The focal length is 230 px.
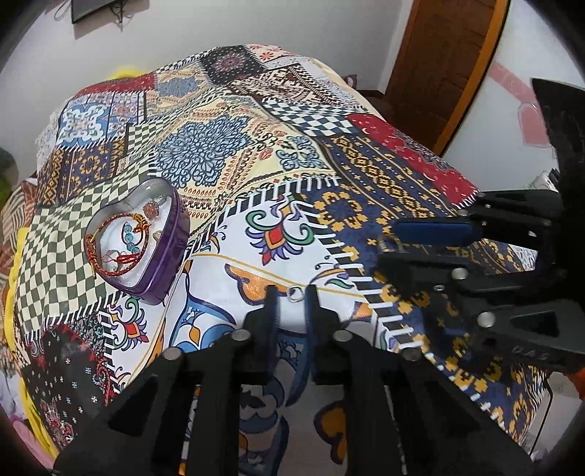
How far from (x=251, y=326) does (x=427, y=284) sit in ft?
0.28

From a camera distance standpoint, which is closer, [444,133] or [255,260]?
[255,260]

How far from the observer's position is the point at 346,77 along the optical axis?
1.24 meters

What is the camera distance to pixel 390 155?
0.786ft

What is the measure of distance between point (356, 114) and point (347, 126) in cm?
5.0

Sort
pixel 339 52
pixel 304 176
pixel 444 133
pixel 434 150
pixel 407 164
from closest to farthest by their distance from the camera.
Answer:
pixel 304 176 → pixel 407 164 → pixel 444 133 → pixel 434 150 → pixel 339 52

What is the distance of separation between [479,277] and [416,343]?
51 millimetres

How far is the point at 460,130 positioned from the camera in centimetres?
81.3

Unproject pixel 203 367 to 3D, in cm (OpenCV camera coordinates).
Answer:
(-3.0, 4.4, 6.3)

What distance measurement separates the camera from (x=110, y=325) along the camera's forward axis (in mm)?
129

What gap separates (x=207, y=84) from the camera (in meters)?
0.44

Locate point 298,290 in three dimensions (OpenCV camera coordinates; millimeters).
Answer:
(3, 31, 125)

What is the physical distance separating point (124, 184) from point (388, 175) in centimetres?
29.0

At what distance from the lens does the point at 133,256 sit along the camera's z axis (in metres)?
0.14

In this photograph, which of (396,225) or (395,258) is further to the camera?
(396,225)

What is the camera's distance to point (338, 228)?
0.15 metres

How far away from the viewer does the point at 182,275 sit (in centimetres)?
14.8

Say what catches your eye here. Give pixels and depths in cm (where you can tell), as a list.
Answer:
- small silver ring [295,293]
- purple heart tin [166,256]: 14.1 cm
